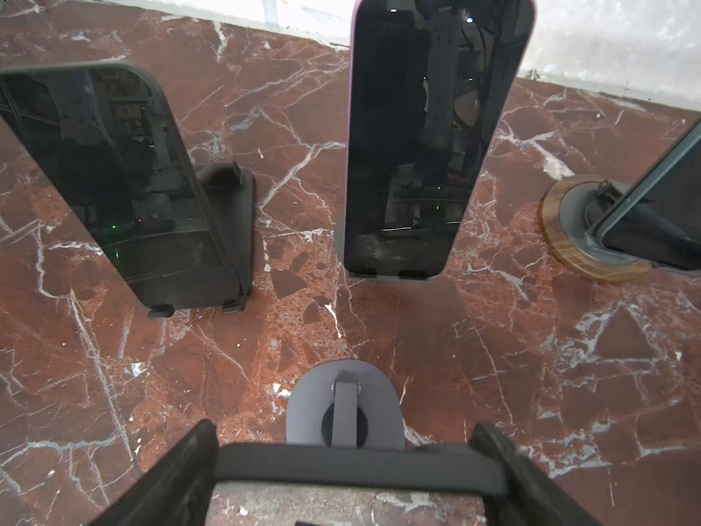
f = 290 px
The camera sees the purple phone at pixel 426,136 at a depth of 14.6cm.
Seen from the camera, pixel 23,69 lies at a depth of 11.7cm.
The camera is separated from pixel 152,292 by 20.3cm.
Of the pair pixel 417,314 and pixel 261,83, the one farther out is pixel 261,83.
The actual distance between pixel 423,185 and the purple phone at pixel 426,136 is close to 2.6cm.
